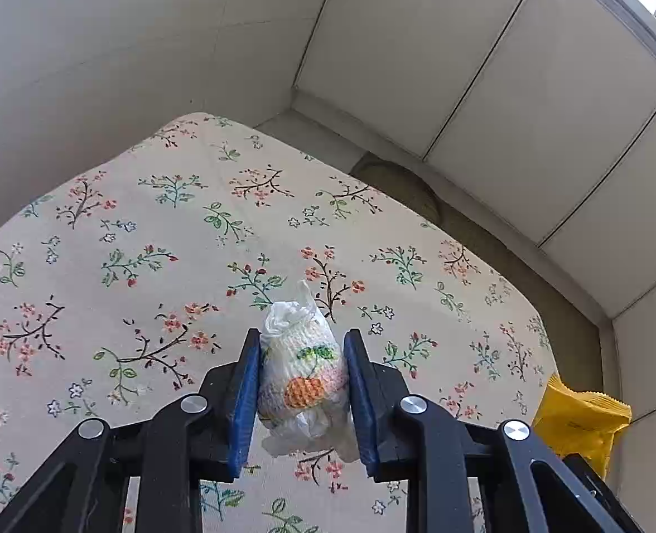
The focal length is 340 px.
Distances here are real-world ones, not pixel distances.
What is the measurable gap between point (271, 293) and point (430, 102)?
69.9 centimetres

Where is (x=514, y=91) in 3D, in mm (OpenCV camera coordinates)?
(423, -382, 612)

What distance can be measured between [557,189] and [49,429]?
38.08 inches

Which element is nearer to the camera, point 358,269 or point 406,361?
point 406,361

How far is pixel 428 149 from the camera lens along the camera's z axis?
80.6cm

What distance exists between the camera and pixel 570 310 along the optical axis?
0.871 metres

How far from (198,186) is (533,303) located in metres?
0.878

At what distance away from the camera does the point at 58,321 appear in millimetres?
164

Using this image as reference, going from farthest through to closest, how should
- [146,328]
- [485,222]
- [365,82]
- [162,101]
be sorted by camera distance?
[485,222], [365,82], [162,101], [146,328]

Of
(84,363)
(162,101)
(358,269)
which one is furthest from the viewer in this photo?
(162,101)

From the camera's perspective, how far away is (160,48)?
1.204 ft

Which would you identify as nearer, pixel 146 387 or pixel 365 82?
pixel 146 387

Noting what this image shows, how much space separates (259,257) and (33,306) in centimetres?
16.5

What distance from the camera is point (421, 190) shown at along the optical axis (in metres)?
0.894

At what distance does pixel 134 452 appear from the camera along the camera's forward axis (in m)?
0.061

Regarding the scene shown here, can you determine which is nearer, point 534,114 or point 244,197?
point 244,197

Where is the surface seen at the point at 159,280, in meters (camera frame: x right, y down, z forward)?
(-0.109, 0.009, 0.206)

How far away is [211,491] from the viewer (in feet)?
0.492

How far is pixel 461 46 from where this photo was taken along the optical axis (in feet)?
1.973

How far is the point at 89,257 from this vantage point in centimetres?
19.5

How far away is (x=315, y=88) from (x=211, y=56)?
1.312 ft

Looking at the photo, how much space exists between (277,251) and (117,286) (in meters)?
0.116

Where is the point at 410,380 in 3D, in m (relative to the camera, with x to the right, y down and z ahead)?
(0.059, 0.080, 0.229)
